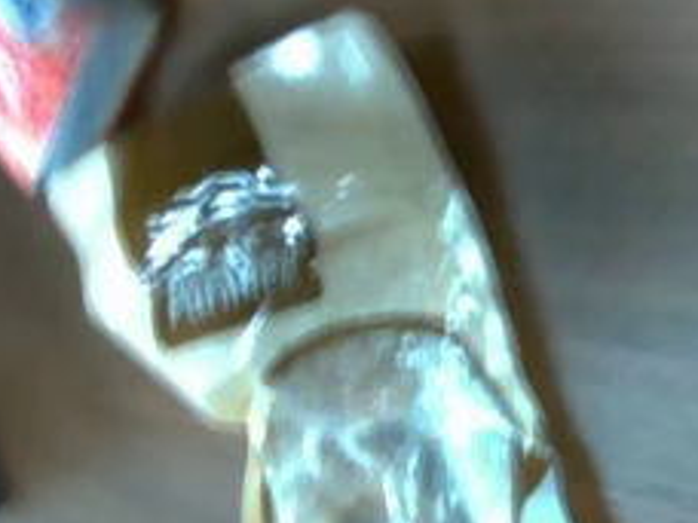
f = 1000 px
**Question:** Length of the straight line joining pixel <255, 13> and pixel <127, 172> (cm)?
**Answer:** approx. 5.9 centimetres

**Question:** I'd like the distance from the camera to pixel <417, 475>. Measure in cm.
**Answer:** approx. 29.3 centimetres

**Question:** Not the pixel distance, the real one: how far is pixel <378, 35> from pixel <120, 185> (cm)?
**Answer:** approx. 9.5 centimetres

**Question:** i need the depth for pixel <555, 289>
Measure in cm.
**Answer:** approx. 24.9 centimetres

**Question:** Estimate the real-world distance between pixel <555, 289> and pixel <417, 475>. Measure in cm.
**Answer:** approx. 7.9 centimetres

